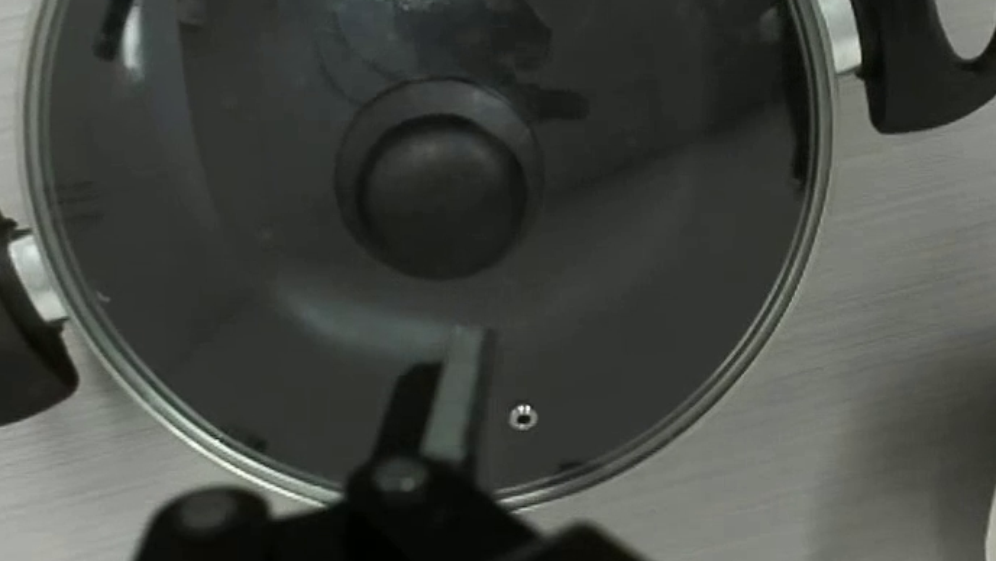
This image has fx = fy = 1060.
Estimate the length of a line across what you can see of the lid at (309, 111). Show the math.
Real size ≈ 24.1 cm
Endpoints: (28, 104), (825, 126)
Size in pixels = sqrt((825 - 28)^2 + (126 - 104)^2) = 797 px
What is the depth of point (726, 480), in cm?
50.1
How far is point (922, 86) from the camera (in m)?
0.333
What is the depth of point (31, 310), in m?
0.331
